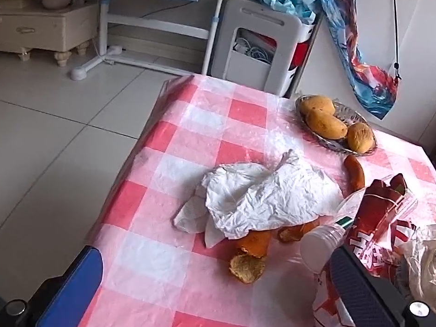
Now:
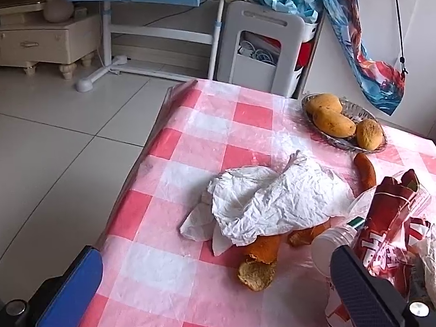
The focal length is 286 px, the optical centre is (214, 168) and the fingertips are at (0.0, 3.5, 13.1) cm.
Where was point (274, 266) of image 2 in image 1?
[264, 260]
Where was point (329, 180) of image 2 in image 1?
[320, 180]
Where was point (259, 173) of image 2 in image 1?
[252, 169]
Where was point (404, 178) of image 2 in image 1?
[393, 182]
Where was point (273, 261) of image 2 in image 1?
[263, 255]
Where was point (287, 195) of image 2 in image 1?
[279, 192]
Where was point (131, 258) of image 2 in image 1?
[125, 248]
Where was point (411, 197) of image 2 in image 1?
[398, 200]
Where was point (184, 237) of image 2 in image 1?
[177, 228]
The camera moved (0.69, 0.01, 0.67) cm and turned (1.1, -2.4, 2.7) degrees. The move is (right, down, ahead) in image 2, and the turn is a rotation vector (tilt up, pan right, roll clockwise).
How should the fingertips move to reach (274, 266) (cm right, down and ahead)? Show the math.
Match in image 1: (264, 260)
Lens distortion: small
Corrected for the turn = (264, 260) rotated by (-1.1, 2.4, -2.7) degrees = (281, 264)
Parallax in x = 281 − 274 = 7 px, too small to triangulate
Depth ≈ 21.5 cm
Right of the camera ≈ 4.7 cm
Down from the camera ≈ 7.8 cm
From the fingertips = (right, down, depth) − fingertips = (4.7, 7.8, 21.5) − (0.0, 3.5, 13.1) = (4.7, 4.3, 8.4) cm
Between the fingers? no
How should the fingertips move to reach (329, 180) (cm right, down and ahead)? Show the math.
Match in image 1: (320, 180)
Lens distortion: small
Corrected for the turn = (320, 180) rotated by (-1.1, 2.4, -2.7) degrees = (335, 180)
Parallax in x = 335 − 329 = 6 px, too small to triangulate
Depth ≈ 27.8 cm
Right of the camera ≈ 11.8 cm
Down from the camera ≈ 1.2 cm
From the fingertips = (right, down, depth) − fingertips = (11.8, 1.2, 27.8) − (0.0, 3.5, 13.1) = (11.8, -2.3, 14.7) cm
Between the fingers? no
